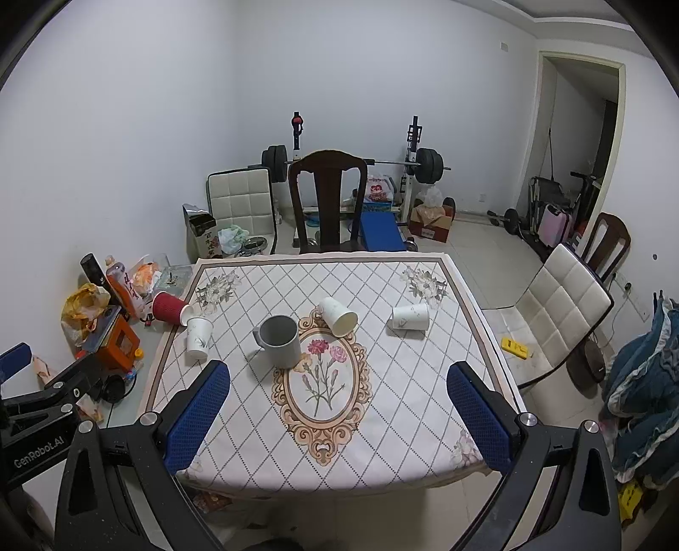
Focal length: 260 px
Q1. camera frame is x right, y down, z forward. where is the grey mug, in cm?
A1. (-13.1, 10.4, 55.8)

